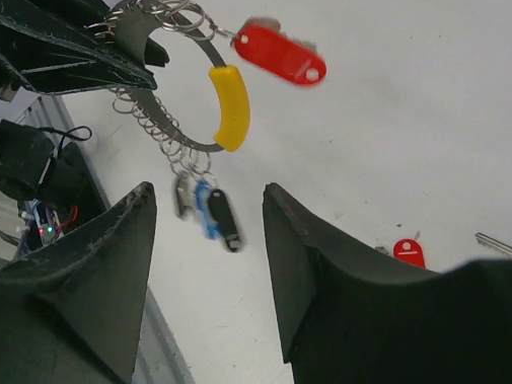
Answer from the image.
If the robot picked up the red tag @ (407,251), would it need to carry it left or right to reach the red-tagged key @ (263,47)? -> Left
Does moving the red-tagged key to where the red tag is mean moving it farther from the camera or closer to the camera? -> Farther
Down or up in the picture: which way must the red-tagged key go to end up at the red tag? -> Down
